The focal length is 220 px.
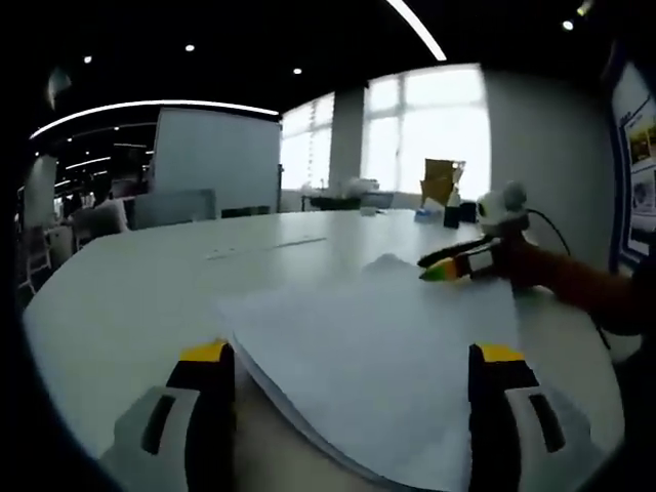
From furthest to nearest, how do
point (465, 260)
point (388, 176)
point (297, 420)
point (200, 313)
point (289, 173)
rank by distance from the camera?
point (289, 173), point (388, 176), point (465, 260), point (200, 313), point (297, 420)

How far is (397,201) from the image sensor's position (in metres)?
2.644

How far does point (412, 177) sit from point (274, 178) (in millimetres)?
1711

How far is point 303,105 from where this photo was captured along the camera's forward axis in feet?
11.797

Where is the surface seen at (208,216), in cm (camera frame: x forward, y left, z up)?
(86.8, 66.1, 14.3)

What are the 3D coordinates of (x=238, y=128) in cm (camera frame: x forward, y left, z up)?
(105.9, 67.2, 72.6)

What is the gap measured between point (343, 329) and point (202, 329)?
0.127 meters

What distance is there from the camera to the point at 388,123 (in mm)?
2528

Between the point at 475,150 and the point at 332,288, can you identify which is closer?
the point at 332,288

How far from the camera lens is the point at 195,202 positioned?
81.8 cm

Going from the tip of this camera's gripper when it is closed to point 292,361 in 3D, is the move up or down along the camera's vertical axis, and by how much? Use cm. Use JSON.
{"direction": "down", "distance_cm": 2.8}

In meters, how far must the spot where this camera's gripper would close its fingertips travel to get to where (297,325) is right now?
0.067

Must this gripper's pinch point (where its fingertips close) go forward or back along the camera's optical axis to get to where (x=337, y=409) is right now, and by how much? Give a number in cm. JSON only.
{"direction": "back", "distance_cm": 3.0}

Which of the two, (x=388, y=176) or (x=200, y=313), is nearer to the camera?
(x=200, y=313)

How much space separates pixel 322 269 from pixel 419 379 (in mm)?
233

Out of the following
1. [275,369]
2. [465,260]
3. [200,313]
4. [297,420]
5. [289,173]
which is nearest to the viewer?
[297,420]

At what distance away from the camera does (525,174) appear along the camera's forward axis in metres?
1.547

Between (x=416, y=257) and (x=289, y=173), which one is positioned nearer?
(x=416, y=257)

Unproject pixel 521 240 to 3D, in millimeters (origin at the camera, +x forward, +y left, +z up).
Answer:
(230, -242, 9)

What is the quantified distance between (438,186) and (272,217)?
118.0cm

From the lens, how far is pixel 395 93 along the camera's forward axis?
2.366m

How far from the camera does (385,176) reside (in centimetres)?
270.0

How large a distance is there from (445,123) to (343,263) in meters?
2.499

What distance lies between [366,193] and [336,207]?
53.9cm

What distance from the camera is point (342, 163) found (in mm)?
3135

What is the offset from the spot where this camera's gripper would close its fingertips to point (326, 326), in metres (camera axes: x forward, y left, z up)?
(0.053, 0.016, -0.018)

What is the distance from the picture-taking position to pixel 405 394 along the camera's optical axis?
0.105 m
